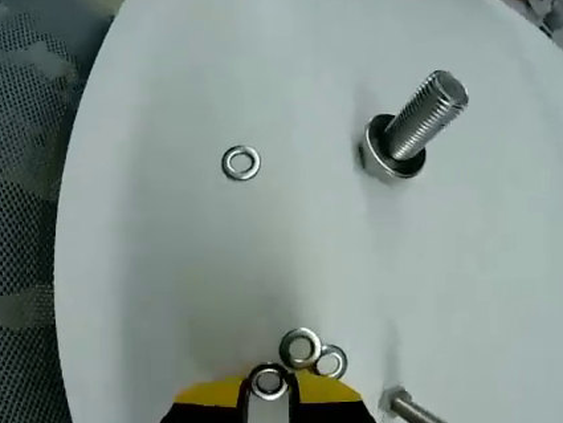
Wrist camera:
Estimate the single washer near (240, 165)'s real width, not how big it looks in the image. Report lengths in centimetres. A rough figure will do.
Maybe 2 centimetres.

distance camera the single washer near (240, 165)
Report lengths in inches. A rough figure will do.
That's 6 inches.

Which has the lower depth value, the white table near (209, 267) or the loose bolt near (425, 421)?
the loose bolt

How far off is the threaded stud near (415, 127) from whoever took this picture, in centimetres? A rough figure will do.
Estimated at 10 centimetres.

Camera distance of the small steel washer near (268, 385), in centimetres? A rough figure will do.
About 12 centimetres from the camera.

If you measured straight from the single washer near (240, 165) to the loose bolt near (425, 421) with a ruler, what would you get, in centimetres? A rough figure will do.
I get 15 centimetres.

